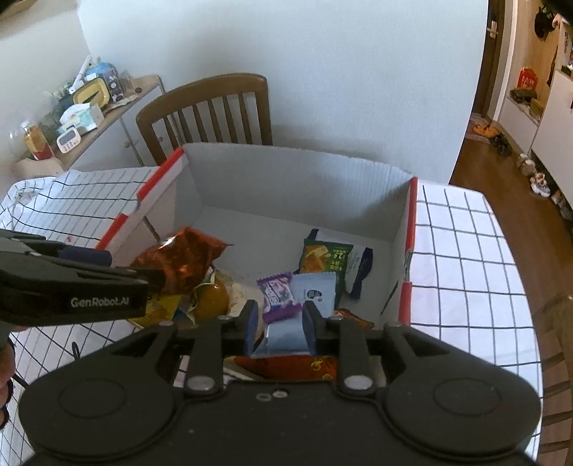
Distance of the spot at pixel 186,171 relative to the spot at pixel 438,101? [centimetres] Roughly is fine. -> 99 cm
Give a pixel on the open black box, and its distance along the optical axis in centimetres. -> can't see any open black box
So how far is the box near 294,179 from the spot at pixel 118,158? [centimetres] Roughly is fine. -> 77 cm
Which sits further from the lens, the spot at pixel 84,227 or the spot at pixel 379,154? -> the spot at pixel 379,154
